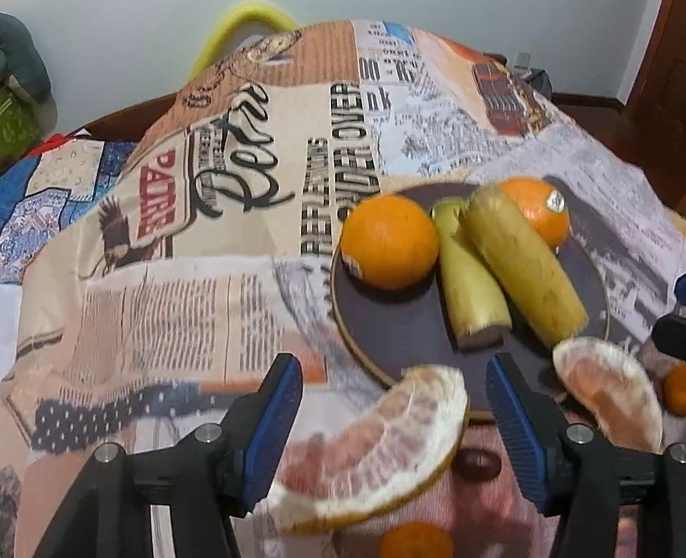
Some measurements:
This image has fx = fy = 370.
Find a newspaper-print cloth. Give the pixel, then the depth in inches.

(250, 263), 10 inches

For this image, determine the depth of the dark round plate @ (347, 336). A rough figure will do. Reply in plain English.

8 inches, roughly.

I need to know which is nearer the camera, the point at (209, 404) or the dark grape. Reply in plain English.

The nearer one is the dark grape.

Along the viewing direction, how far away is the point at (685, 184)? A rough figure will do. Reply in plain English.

That's 51 inches.

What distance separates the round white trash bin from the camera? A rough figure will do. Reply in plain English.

The camera can't see the round white trash bin from here.

